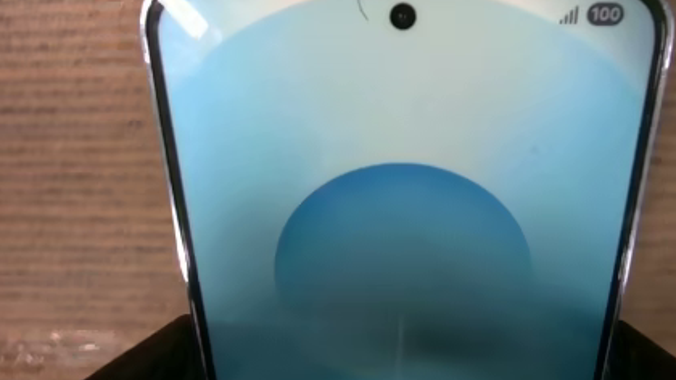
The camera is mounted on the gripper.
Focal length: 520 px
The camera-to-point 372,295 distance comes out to 88 mm.
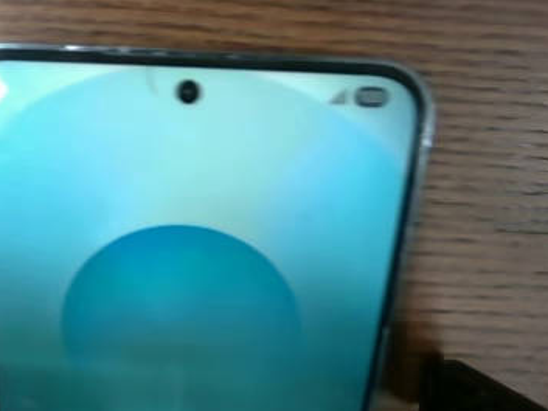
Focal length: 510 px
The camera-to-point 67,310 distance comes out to 88 mm.
